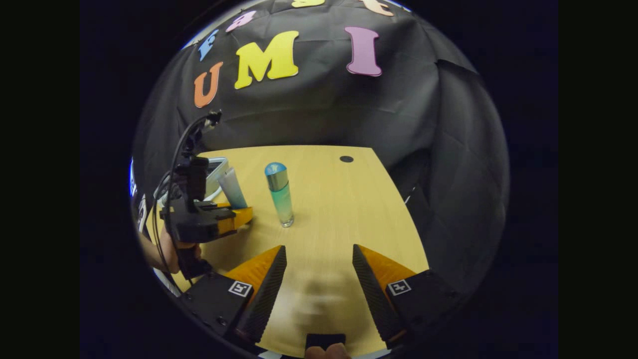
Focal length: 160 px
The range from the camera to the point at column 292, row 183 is 44 centimeters.
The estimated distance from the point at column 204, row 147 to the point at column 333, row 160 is 86 centimeters.
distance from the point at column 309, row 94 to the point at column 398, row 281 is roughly 71 centimeters
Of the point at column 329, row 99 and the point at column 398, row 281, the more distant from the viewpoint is the point at column 329, row 99.
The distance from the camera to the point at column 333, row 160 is 56 centimeters.
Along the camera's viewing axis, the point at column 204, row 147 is 81 centimeters out.
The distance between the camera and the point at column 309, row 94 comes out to 57 centimeters.
